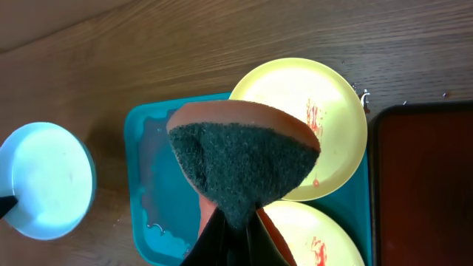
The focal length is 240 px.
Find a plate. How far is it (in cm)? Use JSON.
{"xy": [293, 84], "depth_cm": 31.2}
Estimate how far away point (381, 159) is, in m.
0.284
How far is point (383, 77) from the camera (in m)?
0.285
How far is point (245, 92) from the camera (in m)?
0.334
